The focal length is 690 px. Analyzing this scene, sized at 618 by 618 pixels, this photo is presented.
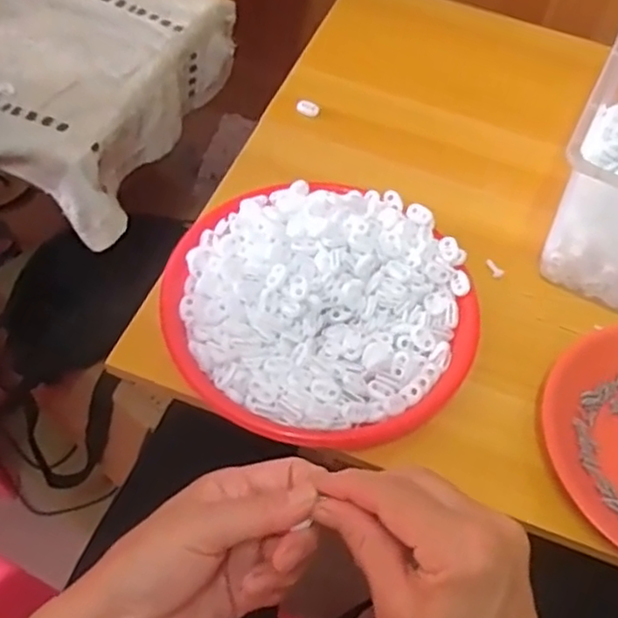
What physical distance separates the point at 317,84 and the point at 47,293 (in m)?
0.38

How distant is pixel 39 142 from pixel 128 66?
0.12 m

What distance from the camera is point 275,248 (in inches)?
21.01

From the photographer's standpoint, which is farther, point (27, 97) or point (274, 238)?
point (27, 97)

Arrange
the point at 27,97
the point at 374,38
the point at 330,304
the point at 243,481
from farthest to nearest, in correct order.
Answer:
1. the point at 374,38
2. the point at 27,97
3. the point at 330,304
4. the point at 243,481

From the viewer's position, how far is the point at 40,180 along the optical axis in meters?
0.64

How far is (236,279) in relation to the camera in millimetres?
528

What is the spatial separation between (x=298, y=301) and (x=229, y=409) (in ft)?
0.32

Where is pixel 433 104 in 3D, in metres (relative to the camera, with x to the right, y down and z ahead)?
(0.141, -0.232, 0.780)

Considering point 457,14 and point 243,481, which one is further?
point 457,14

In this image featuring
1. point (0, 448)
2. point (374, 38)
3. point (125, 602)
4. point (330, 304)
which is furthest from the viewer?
point (0, 448)

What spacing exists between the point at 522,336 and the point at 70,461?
660 millimetres

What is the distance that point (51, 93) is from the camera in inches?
26.28

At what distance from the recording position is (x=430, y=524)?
0.28 m

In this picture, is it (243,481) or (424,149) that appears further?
(424,149)

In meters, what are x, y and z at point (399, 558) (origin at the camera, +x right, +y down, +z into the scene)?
(0.039, 0.108, 0.300)

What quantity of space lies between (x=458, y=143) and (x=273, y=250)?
0.36 metres

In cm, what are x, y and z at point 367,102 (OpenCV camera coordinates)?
(6.4, -22.4, 74.7)

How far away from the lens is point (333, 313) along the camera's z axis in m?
0.54

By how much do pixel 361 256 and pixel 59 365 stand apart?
1.335 ft

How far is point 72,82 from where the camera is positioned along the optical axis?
2.232 feet

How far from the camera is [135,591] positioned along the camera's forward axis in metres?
0.31

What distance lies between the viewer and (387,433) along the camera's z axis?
49.1 cm
